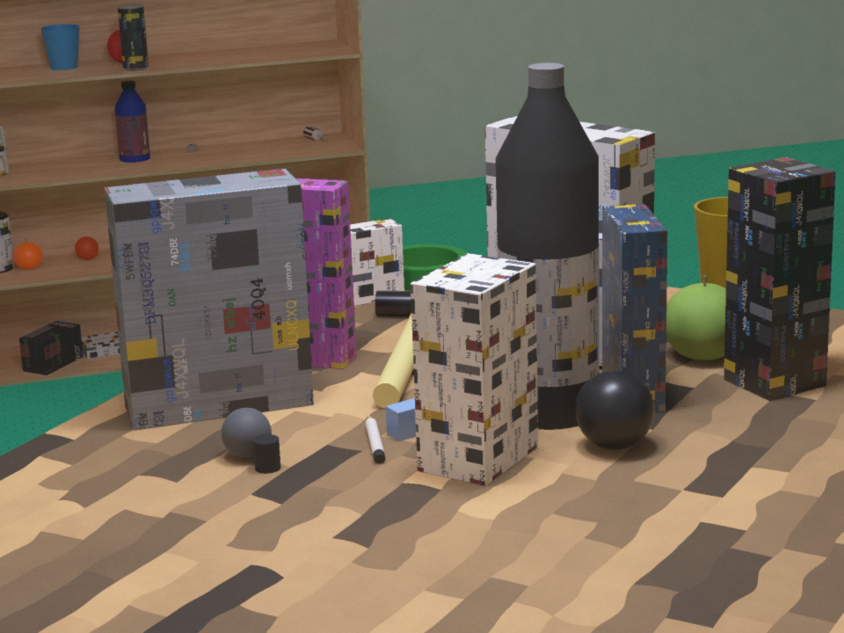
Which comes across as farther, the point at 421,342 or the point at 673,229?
the point at 673,229

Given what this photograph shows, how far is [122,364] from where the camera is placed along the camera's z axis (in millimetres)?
1584

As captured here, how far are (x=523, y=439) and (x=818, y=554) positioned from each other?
283 millimetres

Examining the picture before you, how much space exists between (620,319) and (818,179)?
0.695ft

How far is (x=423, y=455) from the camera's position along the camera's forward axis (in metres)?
1.44

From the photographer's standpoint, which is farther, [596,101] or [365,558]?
[596,101]

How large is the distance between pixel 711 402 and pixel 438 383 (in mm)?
296

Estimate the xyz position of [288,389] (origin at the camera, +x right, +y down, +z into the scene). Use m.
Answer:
(-0.121, 0.066, 1.588)

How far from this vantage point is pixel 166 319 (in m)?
1.53

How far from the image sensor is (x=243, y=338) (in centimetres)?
156.0

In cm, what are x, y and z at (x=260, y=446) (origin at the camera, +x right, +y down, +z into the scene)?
(-13.4, 10.7, 145.0)

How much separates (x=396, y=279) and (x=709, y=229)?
0.34 m

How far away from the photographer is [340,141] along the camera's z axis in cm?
389.7

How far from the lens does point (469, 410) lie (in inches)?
55.28

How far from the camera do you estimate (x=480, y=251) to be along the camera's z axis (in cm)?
455.4

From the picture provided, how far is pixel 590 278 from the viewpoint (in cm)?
149.8

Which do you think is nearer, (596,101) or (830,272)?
(830,272)
